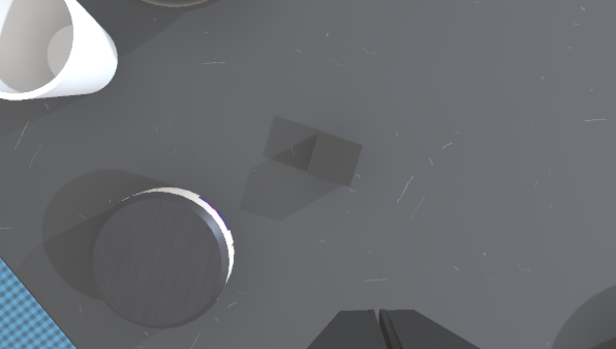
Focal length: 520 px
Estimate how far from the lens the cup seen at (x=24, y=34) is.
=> 12.0 inches
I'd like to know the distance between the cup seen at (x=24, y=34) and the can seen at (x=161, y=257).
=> 6.0 inches
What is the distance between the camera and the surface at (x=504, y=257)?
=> 13.9 inches
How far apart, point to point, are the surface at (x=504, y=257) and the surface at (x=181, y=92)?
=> 9.5 inches
